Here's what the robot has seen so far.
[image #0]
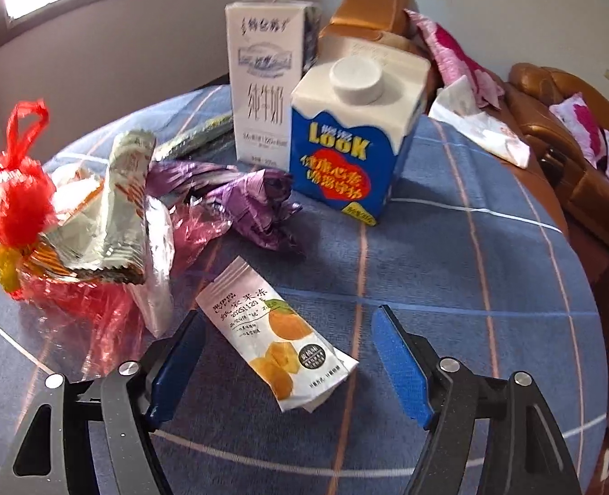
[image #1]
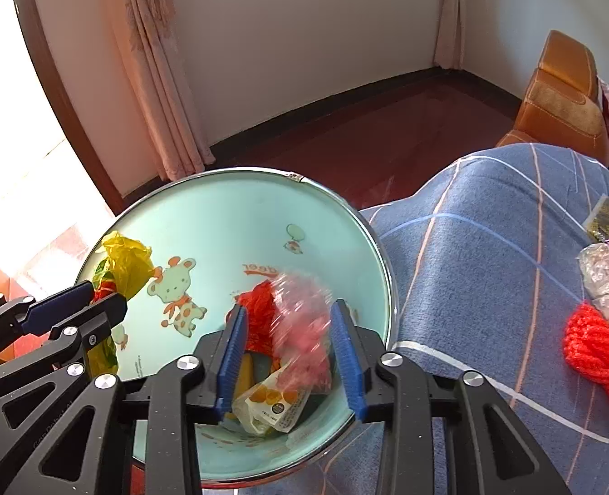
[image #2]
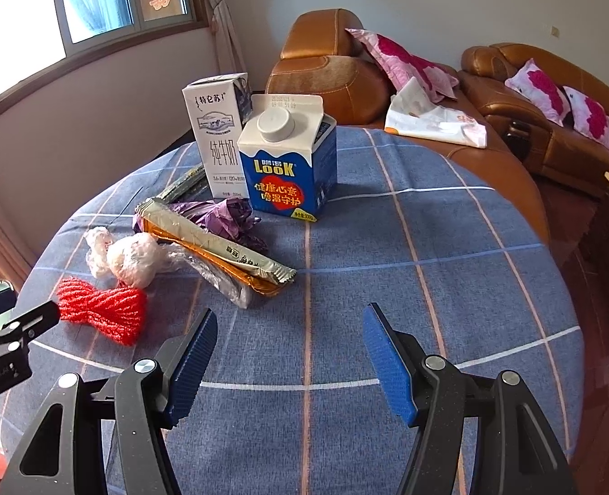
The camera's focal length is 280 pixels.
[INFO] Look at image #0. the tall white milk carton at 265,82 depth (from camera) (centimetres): 16.5
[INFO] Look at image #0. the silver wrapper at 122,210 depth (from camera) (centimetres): 9.7
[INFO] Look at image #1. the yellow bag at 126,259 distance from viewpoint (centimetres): 14.4
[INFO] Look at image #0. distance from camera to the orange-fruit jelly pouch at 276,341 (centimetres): 12.0
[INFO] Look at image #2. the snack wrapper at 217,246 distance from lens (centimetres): 20.7
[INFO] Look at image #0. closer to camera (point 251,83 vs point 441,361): point 441,361
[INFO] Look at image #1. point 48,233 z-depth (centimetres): 99.4
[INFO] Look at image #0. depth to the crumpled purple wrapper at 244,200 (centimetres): 14.5
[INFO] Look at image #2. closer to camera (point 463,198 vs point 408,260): point 408,260
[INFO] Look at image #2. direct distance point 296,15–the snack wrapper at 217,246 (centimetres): 247.8
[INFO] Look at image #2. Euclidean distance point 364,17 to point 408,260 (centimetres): 239.9
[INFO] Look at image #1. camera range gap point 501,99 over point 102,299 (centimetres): 162.6
